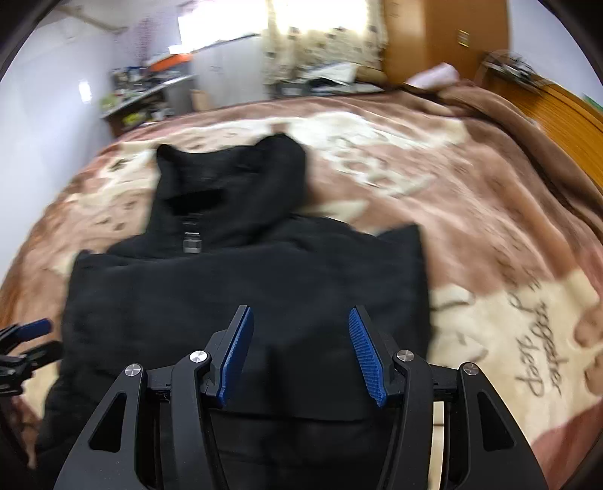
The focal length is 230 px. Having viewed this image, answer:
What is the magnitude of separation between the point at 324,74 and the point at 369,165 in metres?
1.262

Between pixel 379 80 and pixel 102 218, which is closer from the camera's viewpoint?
pixel 102 218

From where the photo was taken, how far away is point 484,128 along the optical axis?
1.285ft

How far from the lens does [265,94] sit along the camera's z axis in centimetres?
145.9

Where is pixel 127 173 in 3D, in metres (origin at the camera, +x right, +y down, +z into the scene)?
(-0.557, -0.259, 0.559)

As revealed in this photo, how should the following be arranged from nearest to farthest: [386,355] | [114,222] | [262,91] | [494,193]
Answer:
[386,355] → [494,193] → [114,222] → [262,91]

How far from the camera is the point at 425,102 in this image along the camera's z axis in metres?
0.627

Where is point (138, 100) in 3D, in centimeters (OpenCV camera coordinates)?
(-122.9, -115.9, 112.8)

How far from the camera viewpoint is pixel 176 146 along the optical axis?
64.0cm

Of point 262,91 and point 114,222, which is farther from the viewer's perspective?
point 262,91

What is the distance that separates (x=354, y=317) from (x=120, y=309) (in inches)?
8.30

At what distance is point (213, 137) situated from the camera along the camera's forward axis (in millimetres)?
643

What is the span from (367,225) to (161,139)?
853mm

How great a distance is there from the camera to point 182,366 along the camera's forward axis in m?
0.067

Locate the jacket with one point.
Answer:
[245, 286]

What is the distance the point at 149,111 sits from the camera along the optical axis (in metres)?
1.238

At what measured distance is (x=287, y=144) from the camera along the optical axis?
0.283 metres

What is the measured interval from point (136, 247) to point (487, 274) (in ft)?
1.605
